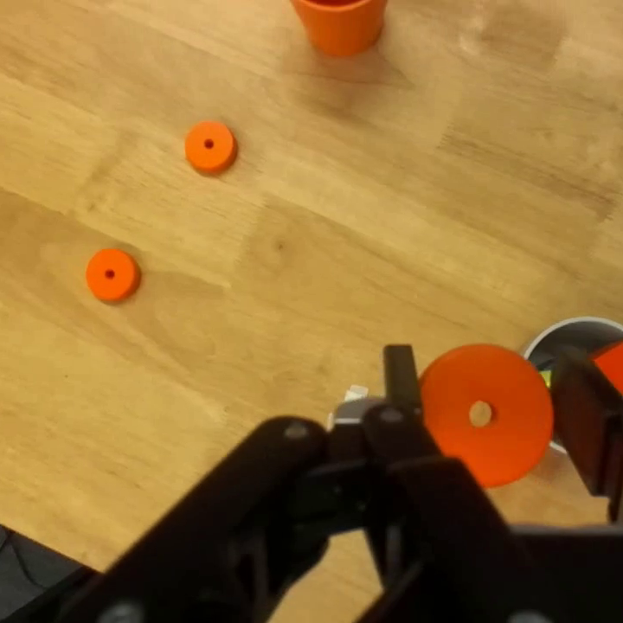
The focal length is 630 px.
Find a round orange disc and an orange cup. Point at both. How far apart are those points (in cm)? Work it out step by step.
Round orange disc: at (112, 275), depth ≈ 45.6 cm
Orange cup: at (336, 28), depth ≈ 40.9 cm
Offset in the image plane ≈ 22.5 cm
Depth offset = 45.6 - 40.9 = 4.7 cm
Total distance = √(offset in the image plane² + depth offset²) = √(22.5² + 4.7²) = 23.0 cm
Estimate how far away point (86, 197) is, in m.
0.465
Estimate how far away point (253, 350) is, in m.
0.456
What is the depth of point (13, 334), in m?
0.462
